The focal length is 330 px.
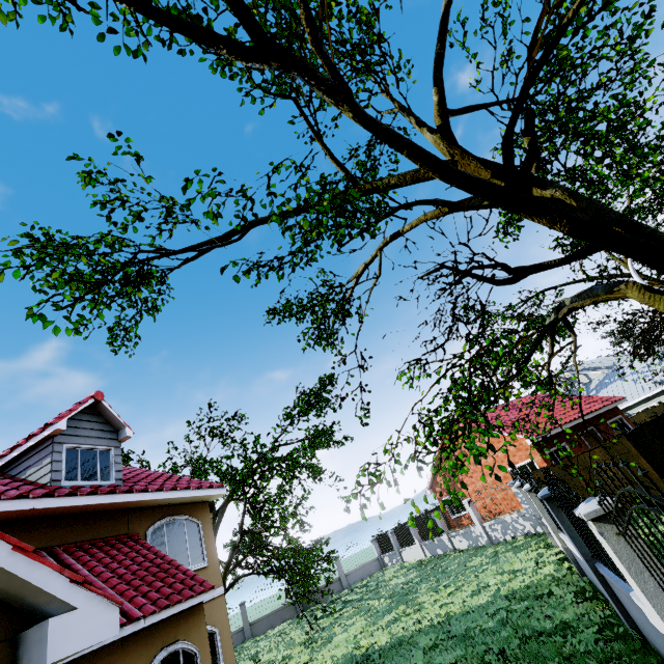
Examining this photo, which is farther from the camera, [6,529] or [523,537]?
[523,537]

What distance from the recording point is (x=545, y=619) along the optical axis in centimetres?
734

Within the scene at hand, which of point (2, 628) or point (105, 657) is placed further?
point (105, 657)

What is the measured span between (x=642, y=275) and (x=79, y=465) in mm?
28497

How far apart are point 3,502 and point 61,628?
6849 mm

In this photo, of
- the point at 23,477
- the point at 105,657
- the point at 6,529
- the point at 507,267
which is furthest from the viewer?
the point at 23,477

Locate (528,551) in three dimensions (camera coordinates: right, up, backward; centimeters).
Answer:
(787, -879, -1330)

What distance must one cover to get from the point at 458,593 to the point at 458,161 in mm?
14298

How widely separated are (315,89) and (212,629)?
13.5 metres

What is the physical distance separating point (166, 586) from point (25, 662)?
6.55 m

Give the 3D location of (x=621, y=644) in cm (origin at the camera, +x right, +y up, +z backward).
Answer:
(478, -516, -548)

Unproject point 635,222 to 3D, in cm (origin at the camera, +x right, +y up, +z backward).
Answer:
(428, 154, -468)

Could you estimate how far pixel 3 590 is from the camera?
223cm

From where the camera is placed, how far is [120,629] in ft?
19.3

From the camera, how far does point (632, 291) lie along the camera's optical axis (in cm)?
496

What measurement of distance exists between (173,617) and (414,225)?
10.3 meters

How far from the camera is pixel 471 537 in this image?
1916 centimetres

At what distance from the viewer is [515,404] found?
25594 millimetres

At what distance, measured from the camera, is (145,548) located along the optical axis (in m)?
8.80

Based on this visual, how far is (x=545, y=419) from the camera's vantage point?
20.2m

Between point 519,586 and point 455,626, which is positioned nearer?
point 455,626

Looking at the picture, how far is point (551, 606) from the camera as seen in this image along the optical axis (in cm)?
798

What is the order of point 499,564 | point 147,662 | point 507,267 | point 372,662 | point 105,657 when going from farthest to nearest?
1. point 499,564
2. point 372,662
3. point 147,662
4. point 105,657
5. point 507,267
